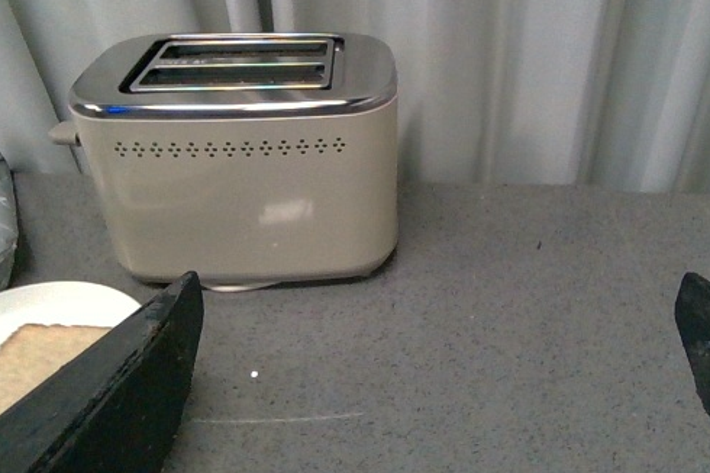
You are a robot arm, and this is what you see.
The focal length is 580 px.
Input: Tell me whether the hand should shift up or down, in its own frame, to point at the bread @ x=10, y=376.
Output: Go down.
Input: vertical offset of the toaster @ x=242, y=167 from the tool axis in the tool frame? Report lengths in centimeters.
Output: You'd move 15.0 cm down.
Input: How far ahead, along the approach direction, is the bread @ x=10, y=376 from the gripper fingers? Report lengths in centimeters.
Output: Around 14.4 cm forward.
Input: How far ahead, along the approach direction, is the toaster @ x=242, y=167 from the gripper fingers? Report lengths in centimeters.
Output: Around 29.0 cm forward.
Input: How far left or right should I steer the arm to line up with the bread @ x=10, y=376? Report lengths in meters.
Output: Something like 0.221 m to the left.
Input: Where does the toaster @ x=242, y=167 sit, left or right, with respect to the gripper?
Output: Confirmed: left.
